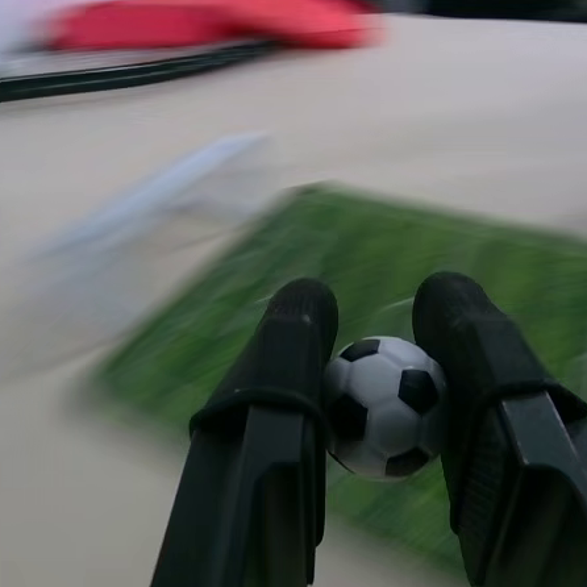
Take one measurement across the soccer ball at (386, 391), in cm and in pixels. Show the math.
Real size ≈ 2.1 cm
Endpoints: (386, 336), (386, 479)
Size in pixels = 479 − 336 = 143 px
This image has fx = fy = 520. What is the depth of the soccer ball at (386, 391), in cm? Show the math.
Depth = focal length × real size / size in pixels = 520 × 2.1 / 143 = 7.6 cm
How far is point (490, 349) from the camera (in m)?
0.071
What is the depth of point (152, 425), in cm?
20.6
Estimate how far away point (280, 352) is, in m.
0.071
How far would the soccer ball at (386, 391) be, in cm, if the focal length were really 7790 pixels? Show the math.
Depth = focal length × real size / size in pixels = 7790 × 2.1 / 143 = 114.4 cm
